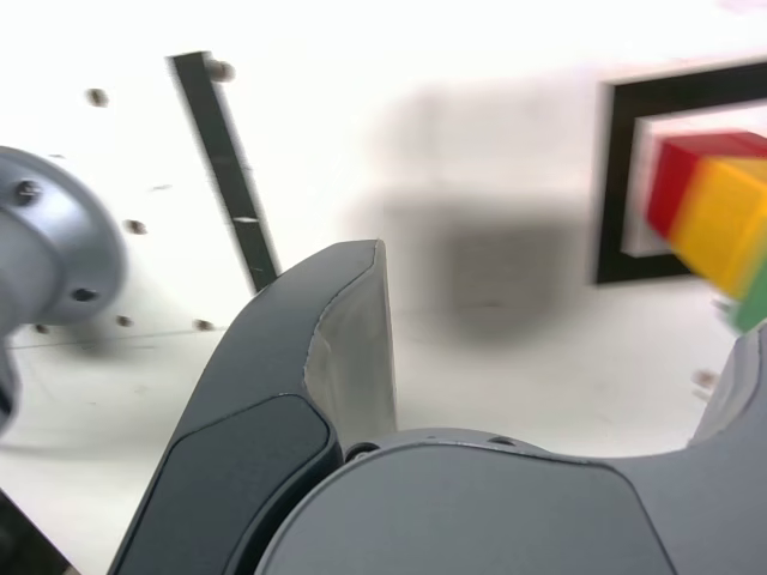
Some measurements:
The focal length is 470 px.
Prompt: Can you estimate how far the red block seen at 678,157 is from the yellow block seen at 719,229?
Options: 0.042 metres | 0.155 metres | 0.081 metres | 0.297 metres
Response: 0.042 metres

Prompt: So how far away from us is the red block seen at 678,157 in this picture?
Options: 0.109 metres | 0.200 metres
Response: 0.200 metres

